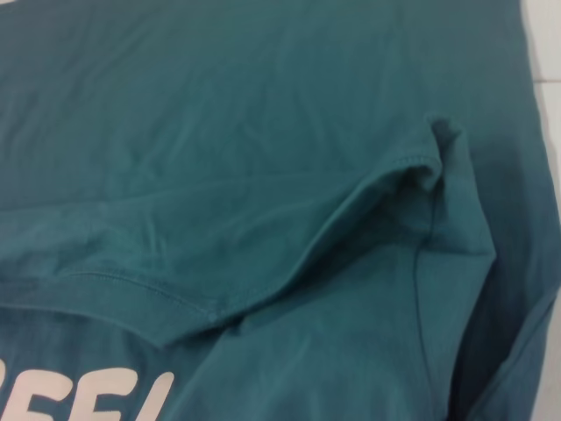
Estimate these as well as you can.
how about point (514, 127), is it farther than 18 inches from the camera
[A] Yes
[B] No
B
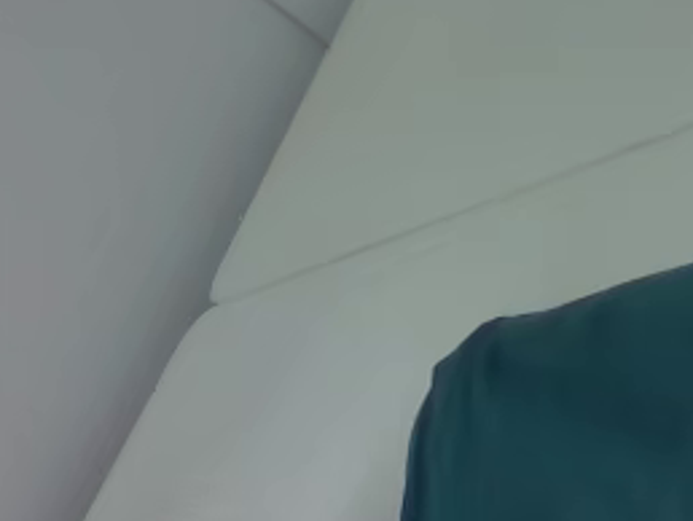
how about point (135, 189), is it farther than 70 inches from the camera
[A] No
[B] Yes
A
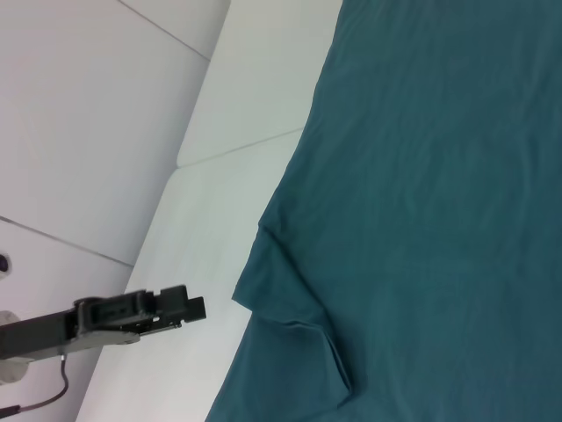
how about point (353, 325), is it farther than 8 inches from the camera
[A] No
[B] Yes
B
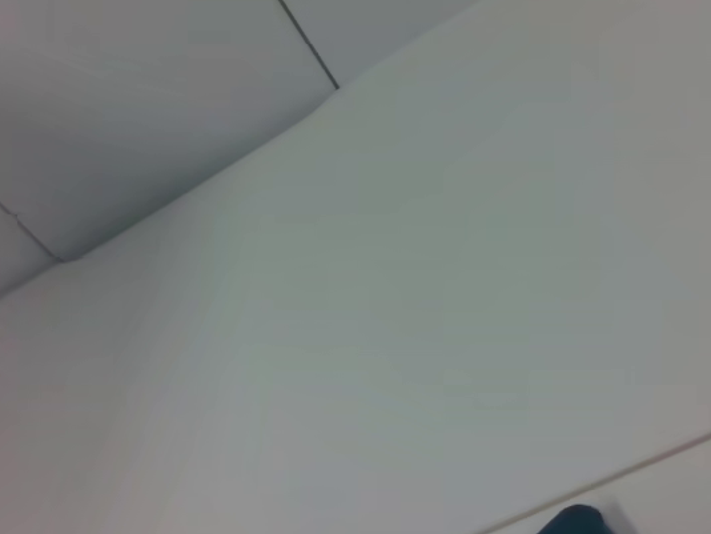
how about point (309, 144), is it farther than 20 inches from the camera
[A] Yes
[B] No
A
